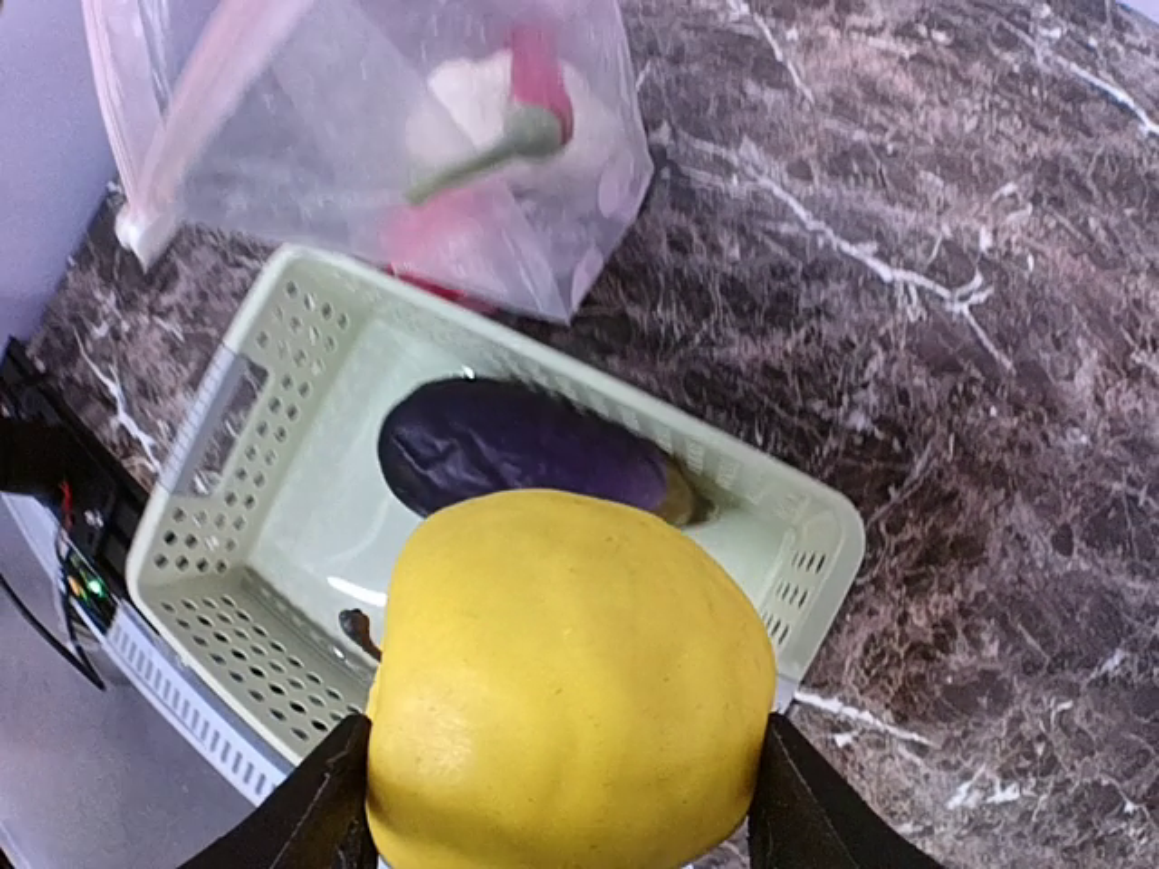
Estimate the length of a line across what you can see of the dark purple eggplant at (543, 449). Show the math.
Actual size ≈ 12.2 cm
Opposite edges: (379, 444), (666, 454)
Apparent size = √((666 - 379)² + (454 - 444)²) = 287 px
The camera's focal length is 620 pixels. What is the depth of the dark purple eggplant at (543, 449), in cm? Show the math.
Distance = focal length × actual size / apparent size = 620 × 12.2 / 287 = 26.4 cm
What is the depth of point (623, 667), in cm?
7.8
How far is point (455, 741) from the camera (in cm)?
7.3
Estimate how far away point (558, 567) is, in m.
0.086
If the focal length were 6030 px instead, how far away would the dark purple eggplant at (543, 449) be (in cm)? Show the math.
Distance = focal length × actual size / apparent size = 6030 × 12.2 / 287 = 256.3 cm
